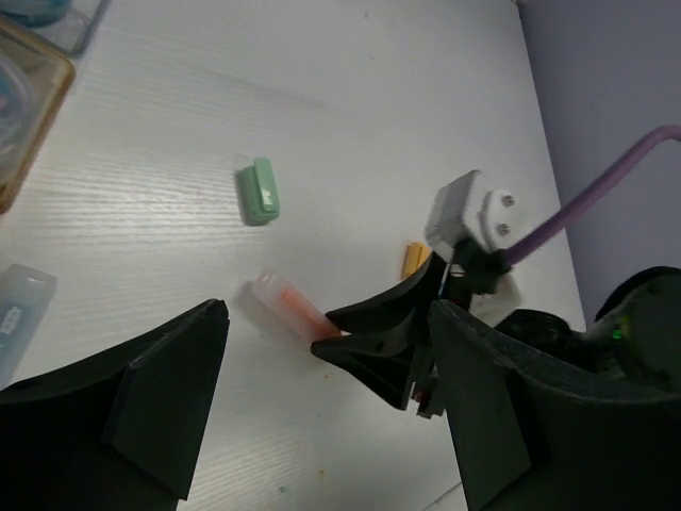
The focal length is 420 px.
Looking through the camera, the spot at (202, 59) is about 30.3 centimetres away.
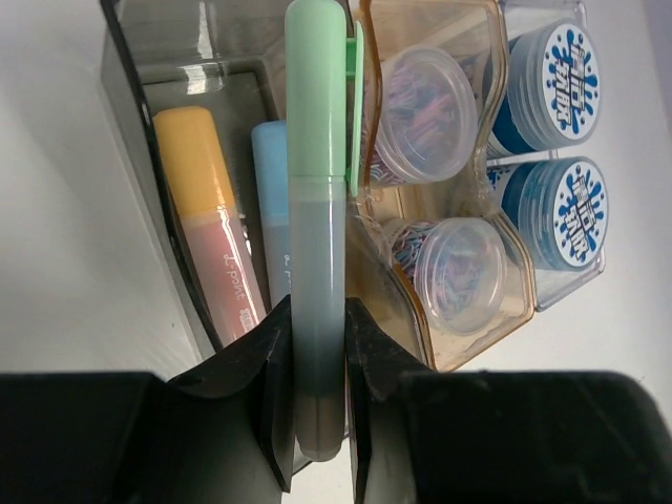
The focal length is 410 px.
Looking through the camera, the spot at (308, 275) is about 10.0 centimetres away.
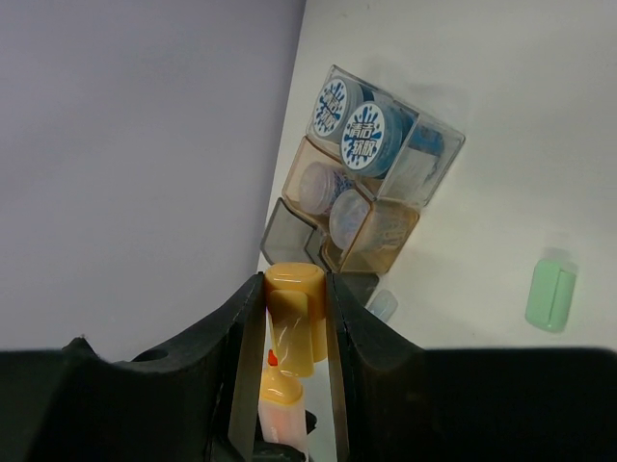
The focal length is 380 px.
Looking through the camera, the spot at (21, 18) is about 46.3 centimetres away.
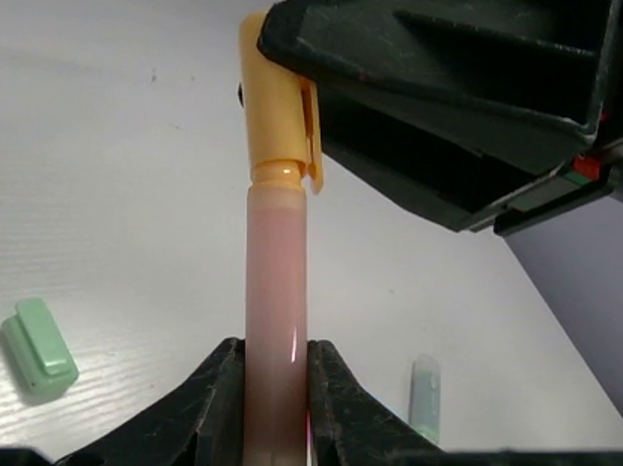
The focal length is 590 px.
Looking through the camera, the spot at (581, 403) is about 63.2 centimetres away.
